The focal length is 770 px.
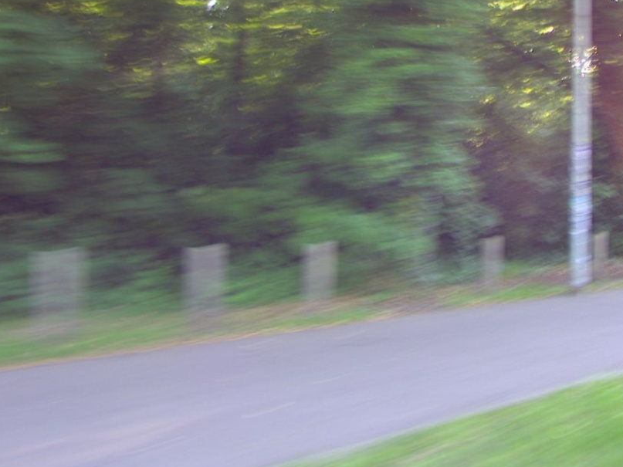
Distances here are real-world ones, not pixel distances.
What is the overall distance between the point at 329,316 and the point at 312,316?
20 centimetres

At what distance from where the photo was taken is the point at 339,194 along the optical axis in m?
13.0

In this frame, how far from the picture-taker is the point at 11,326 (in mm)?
7956

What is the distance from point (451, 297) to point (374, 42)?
141 inches

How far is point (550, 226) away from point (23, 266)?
39.8 feet

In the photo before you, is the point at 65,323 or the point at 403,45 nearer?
the point at 65,323

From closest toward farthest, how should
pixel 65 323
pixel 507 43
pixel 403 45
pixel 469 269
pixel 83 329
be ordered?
pixel 83 329, pixel 65 323, pixel 403 45, pixel 469 269, pixel 507 43

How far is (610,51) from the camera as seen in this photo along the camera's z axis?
1584cm

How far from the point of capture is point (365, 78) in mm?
9977

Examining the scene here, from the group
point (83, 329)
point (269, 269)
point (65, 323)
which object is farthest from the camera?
point (269, 269)

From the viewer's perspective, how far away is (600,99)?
1724 centimetres

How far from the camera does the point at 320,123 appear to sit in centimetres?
1586

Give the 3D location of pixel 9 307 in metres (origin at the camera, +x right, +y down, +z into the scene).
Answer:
(-3.28, 0.78, 8.36)

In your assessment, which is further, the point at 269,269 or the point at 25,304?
the point at 269,269

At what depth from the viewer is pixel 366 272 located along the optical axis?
11.1 metres

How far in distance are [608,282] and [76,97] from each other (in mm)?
9916

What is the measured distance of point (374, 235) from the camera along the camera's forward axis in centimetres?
986

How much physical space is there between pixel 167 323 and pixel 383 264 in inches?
151

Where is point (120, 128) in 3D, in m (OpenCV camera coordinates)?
(-3.17, -1.68, 12.67)

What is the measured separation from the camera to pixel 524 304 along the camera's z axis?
10.6m

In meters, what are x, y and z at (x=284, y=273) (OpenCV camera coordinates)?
(-0.40, 0.57, 11.48)

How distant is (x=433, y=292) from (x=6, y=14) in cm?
642

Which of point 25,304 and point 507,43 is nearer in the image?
point 25,304
